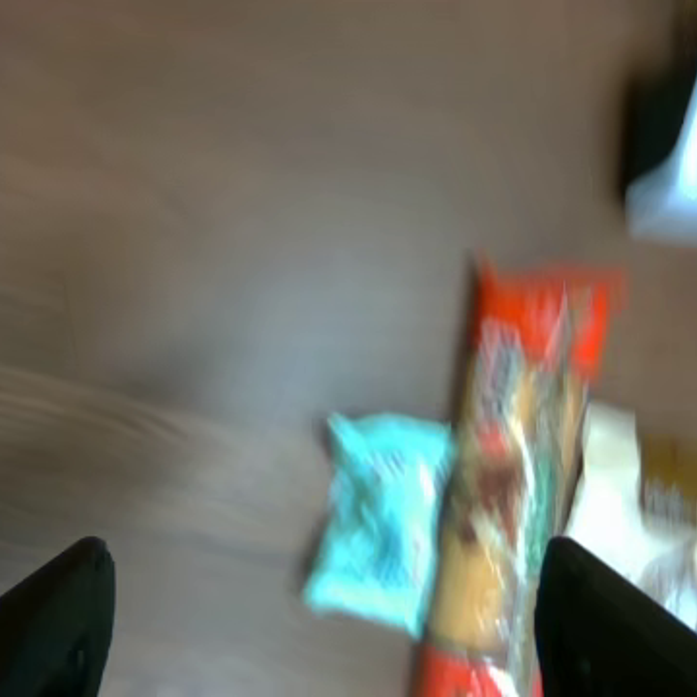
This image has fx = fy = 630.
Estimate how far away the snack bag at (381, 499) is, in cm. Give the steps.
True span ≈ 12.5 cm
Edge pixels: (364, 616), (394, 417)
Span in the image = sqrt((394 - 364)^2 + (616 - 417)^2) = 201 px
Distance = focal length * true span / span in the image = 630 * 12.5 / 201 = 39.2 cm
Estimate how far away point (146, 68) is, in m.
0.379
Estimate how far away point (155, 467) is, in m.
0.376
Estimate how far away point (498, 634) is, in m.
0.383
